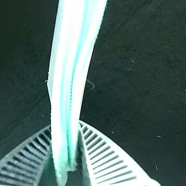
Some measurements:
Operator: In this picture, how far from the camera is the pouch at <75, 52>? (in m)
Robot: About 0.102 m from the camera.
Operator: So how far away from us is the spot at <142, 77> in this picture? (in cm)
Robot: Maybe 29.4 cm.
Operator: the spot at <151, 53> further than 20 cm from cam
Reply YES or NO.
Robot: YES
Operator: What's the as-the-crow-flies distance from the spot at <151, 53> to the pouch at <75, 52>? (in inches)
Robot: That's roughly 8.6 in.
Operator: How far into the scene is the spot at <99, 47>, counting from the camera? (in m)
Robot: Roughly 0.311 m.
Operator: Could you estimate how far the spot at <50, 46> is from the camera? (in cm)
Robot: Approximately 32.7 cm.
